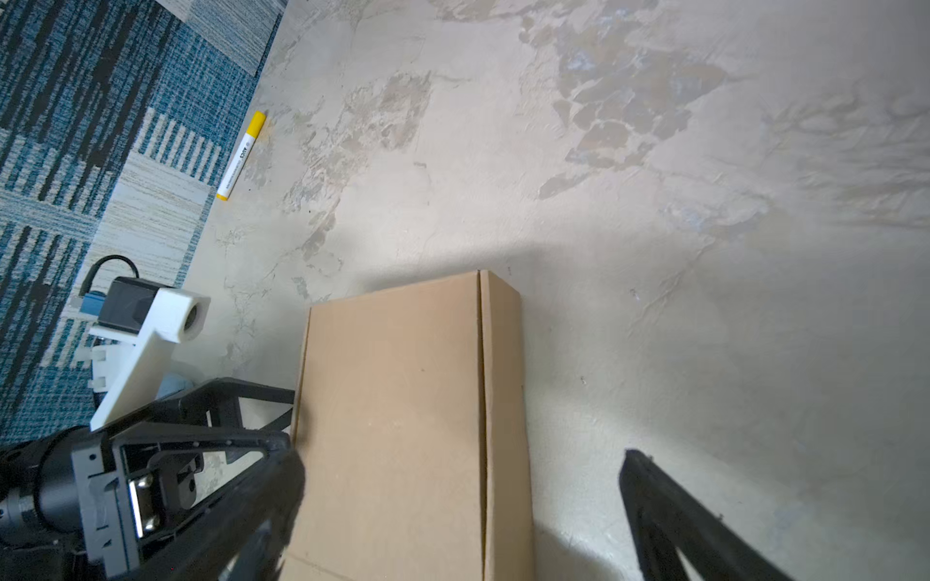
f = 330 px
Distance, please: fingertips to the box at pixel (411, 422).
~9.1 cm

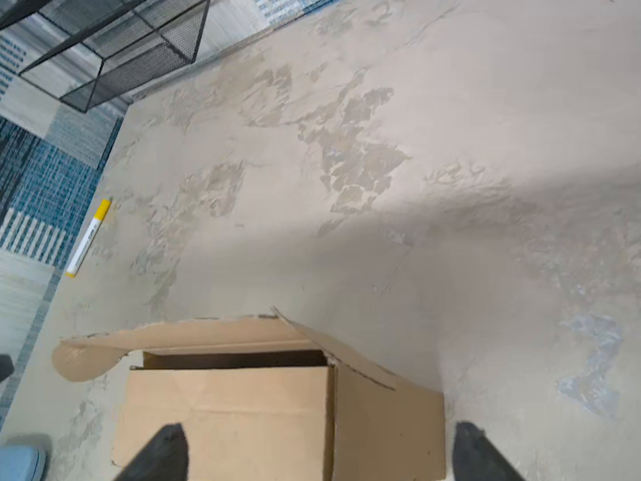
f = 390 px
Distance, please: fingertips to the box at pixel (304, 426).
~8.0 cm

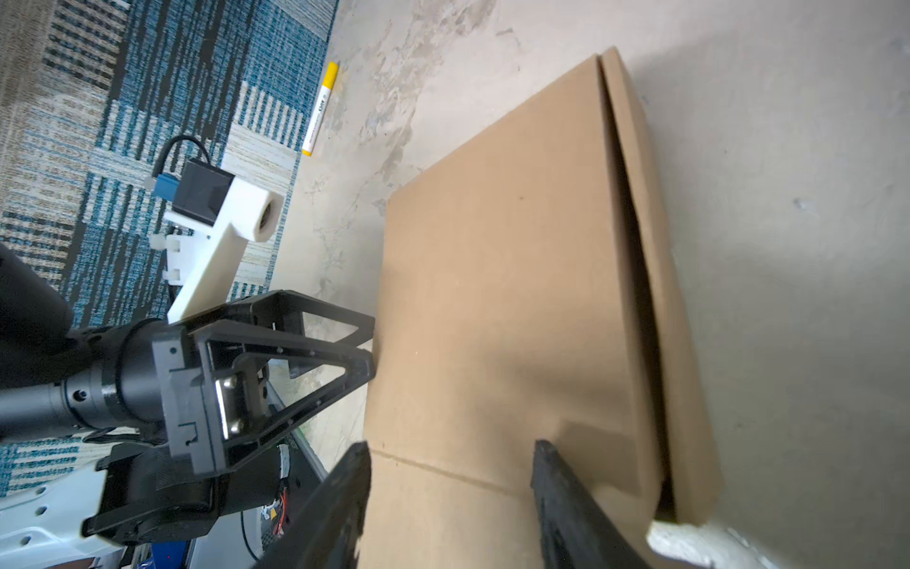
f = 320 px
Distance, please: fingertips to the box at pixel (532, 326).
~5.2 cm

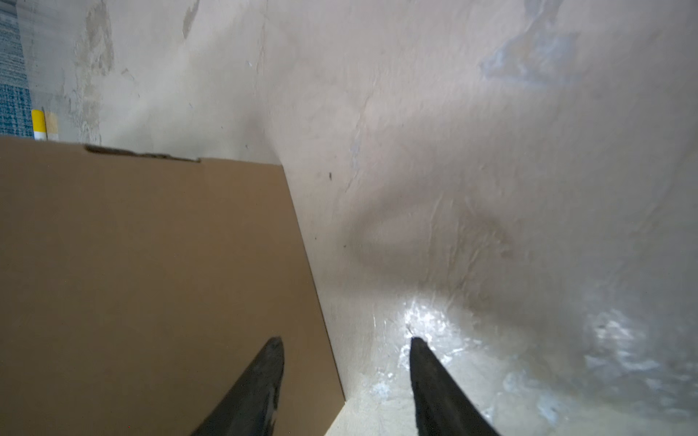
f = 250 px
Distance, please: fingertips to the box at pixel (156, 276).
~7.7 cm

